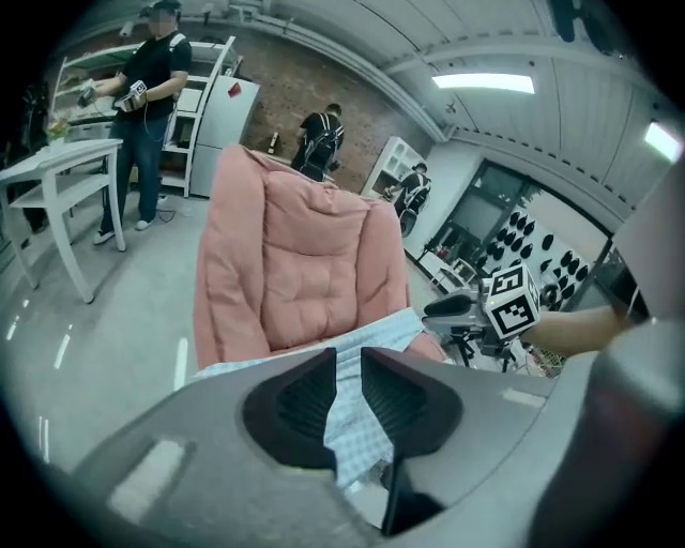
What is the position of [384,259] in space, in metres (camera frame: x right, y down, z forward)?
(0.147, -0.034, 0.585)

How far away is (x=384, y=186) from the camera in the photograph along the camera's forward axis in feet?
9.844

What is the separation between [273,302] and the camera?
42.2 centimetres

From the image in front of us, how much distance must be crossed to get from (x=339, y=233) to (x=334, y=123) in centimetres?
176.4

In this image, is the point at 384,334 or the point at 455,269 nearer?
the point at 384,334

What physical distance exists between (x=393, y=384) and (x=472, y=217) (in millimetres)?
3526

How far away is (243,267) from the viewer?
29.3cm

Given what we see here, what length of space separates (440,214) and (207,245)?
342.8 centimetres

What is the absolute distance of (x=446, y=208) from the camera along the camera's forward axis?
104.91 inches

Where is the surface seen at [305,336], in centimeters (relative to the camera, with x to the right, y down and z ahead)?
(-12.9, 22.4, 49.9)

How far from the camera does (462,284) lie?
2.148 m

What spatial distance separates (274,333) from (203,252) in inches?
11.35

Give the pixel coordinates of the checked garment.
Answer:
(353,432)

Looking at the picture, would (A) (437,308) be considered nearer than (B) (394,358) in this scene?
No

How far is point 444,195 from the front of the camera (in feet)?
8.804

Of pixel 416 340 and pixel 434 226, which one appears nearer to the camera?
pixel 416 340

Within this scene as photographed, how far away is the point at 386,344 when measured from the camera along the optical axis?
41.4 centimetres

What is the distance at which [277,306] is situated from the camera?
43.2 centimetres
